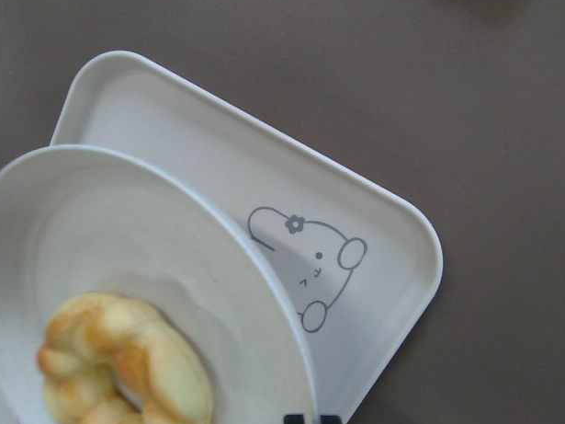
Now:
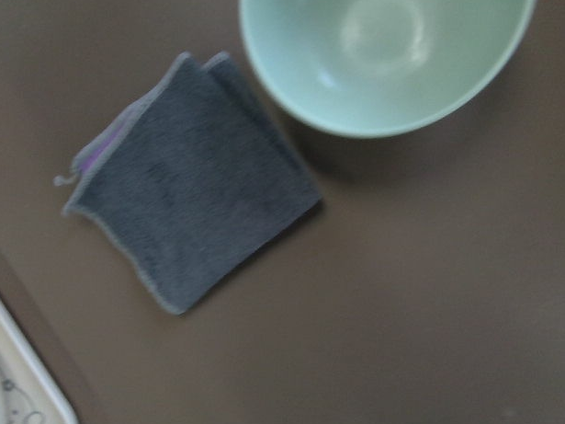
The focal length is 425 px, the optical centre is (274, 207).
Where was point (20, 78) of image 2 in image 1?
out of view
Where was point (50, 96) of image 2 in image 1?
out of view
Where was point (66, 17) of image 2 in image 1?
out of view
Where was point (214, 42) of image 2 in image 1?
out of view
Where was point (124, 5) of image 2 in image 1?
out of view
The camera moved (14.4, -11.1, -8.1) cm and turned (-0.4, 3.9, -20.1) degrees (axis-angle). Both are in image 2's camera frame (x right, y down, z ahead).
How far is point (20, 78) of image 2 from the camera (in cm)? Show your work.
In image 1: out of view, so can't triangulate
Depth ≈ 31.1 cm
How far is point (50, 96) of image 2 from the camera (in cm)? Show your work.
In image 1: out of view, so can't triangulate
Depth ≈ 30.5 cm
